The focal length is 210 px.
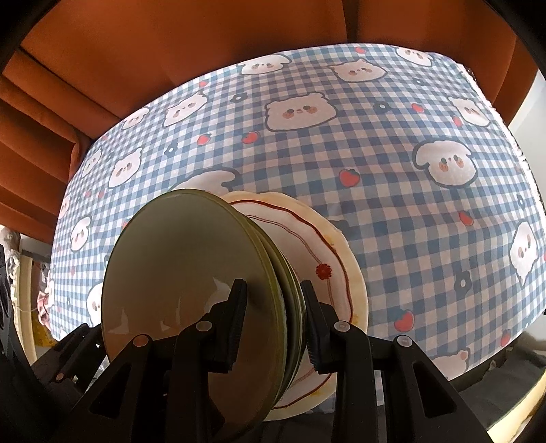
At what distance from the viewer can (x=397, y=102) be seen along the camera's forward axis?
9.19 inches

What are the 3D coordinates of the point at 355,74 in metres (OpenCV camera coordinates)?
(0.148, -0.280, 0.268)

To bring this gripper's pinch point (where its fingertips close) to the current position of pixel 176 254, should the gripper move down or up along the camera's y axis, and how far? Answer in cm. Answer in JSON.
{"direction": "up", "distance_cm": 2.4}

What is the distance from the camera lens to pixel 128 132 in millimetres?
374

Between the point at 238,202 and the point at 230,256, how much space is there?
0.238 feet

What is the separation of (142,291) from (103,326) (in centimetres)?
4.2

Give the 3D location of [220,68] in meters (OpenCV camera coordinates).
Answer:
(-0.113, -0.370, 0.353)

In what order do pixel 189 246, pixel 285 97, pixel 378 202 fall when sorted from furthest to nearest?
pixel 285 97, pixel 378 202, pixel 189 246

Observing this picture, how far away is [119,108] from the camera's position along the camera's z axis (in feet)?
1.230

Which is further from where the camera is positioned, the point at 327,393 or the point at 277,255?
the point at 327,393

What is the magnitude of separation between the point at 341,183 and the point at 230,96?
0.259 metres

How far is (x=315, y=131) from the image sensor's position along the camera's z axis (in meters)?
0.246

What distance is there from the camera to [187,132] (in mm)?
306

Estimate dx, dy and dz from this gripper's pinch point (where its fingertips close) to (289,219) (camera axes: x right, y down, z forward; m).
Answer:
(0.013, -0.047, 0.032)

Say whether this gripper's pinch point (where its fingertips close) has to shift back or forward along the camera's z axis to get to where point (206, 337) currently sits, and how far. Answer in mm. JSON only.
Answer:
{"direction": "back", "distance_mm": 59}

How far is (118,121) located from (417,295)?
2.409ft

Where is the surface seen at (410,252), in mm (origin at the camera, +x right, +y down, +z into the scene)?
(141, 19, 178)

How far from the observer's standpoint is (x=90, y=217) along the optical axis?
32.0cm

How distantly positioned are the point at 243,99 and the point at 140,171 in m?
0.218

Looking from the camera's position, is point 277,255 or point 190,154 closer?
point 277,255

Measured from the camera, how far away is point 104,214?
1.007 ft

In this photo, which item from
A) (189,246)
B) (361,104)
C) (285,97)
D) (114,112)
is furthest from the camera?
(114,112)

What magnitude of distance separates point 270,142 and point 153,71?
368mm

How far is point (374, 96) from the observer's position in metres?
0.245

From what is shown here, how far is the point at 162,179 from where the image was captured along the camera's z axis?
28.5cm

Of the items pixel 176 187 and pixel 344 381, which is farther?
pixel 176 187

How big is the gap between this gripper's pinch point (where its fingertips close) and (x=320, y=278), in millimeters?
40
